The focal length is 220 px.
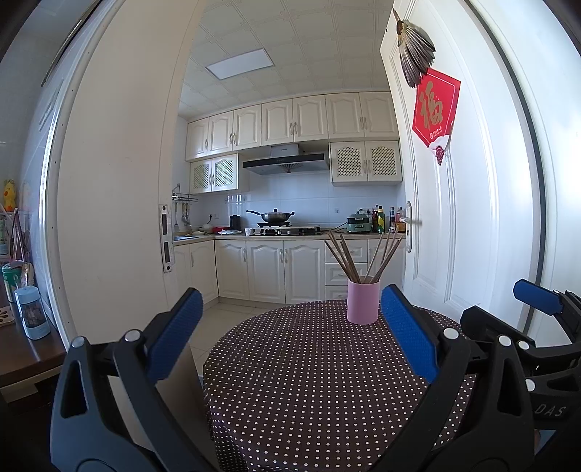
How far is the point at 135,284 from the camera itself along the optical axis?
31.1 cm

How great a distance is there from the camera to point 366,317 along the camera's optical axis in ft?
1.586

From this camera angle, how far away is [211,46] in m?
1.249

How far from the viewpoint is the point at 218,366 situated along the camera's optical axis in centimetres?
33.0

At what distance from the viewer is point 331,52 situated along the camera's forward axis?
4.671 ft

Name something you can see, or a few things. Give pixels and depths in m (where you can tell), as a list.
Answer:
- blue bottle (33, 312)
- pink cup (362, 301): 0.484 m
- red paper sign (434, 109): 0.605 m
- brown polka-dot cloth (312, 381): 0.297 m
- open white door (454, 218): 0.590 m
- wooden side table (25, 349)

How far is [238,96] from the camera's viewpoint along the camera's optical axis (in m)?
2.139

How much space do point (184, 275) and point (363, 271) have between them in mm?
1617

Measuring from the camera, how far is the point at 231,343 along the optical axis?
419mm

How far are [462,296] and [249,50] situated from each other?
2.021m

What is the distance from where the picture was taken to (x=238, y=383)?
0.289 m

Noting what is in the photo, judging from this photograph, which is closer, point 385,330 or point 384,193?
point 385,330

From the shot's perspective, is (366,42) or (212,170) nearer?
(366,42)

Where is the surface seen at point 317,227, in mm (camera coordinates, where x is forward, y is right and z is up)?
(2372, 261, -33)

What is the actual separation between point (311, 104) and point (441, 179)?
1.907 metres

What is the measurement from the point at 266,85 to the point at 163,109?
1.982m

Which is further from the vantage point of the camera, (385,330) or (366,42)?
(366,42)

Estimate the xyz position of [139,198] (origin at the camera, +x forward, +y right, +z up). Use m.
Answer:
(0.333, -0.272, 0.047)
